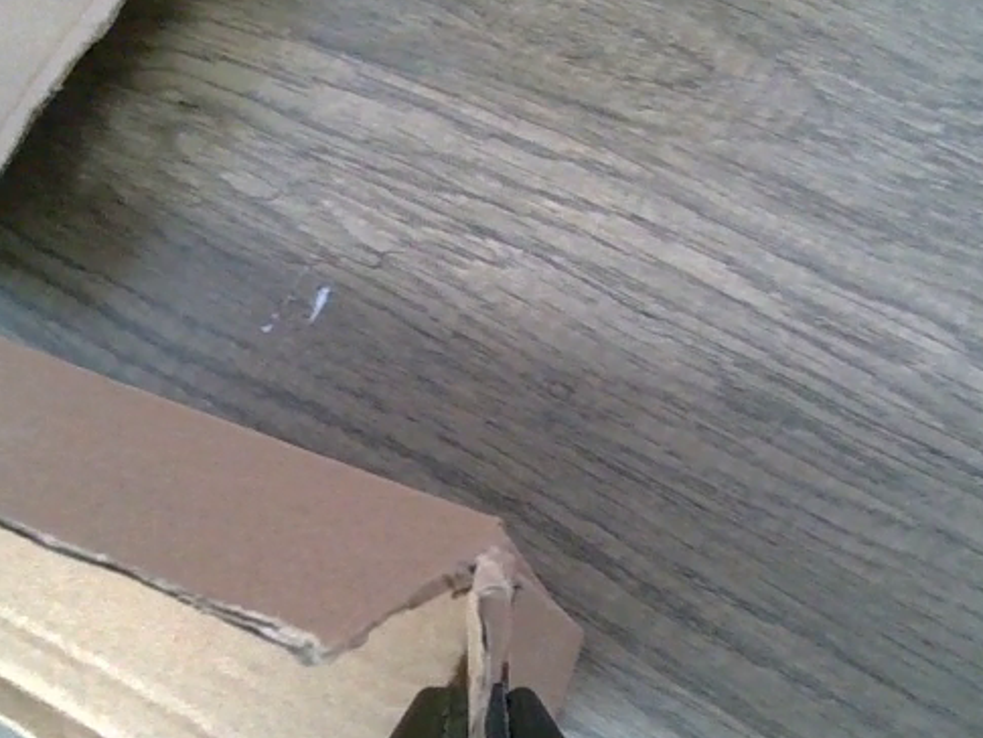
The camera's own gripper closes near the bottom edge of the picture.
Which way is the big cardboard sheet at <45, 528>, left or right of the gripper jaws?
Left.
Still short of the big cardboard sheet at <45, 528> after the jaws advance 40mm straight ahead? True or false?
False.
